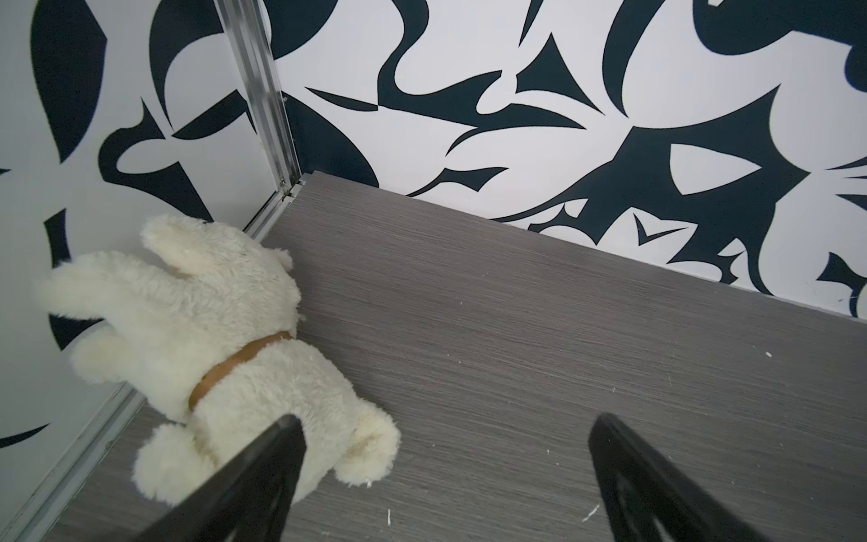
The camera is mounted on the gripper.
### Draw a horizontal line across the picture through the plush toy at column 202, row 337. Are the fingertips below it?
Yes.

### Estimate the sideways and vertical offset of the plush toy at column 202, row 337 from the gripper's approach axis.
Left by 17.4 cm, down by 5.8 cm.

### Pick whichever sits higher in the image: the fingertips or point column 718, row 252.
Point column 718, row 252.

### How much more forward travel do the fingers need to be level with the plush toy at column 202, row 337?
~11.2 cm.

